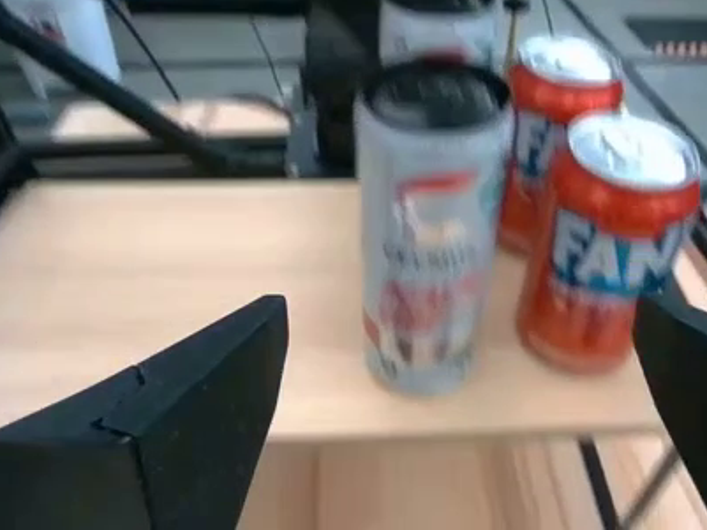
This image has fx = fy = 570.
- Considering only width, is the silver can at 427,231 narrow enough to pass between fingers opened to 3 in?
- Yes.
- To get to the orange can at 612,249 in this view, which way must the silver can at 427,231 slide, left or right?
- Right.
